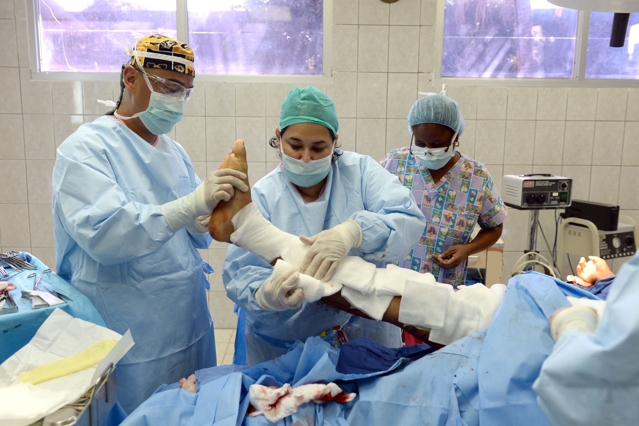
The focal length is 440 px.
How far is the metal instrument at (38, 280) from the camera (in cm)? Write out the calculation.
Opposite edges: (28, 277), (49, 268)
Real span ≈ 6.8 cm
Span in pixels = √((49 - 28)² + (277 - 268)²) = 23 px
Depth = focal length · real span / span in pixels = 440 · 6.8 / 23 = 130.1 cm
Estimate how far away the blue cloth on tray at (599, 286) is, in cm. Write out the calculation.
Opposite edges: (579, 286), (610, 286)
Real span ≈ 9.6 cm
Span in pixels = 610 - 579 = 31 px
Depth = focal length · real span / span in pixels = 440 · 9.6 / 31 = 136.3 cm
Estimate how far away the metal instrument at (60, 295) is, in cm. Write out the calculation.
Opposite edges: (47, 289), (71, 301)
Real span ≈ 7.1 cm
Span in pixels = √((71 - 47)² + (301 - 289)²) = 27 px
Depth = focal length · real span / span in pixels = 440 · 7.1 / 27 = 115.7 cm
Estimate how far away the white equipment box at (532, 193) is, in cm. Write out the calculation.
Opposite edges: (501, 191), (571, 191)
Real span ≈ 39.5 cm
Span in pixels = 571 - 501 = 70 px
Depth = focal length · real span / span in pixels = 440 · 39.5 / 70 = 248.3 cm
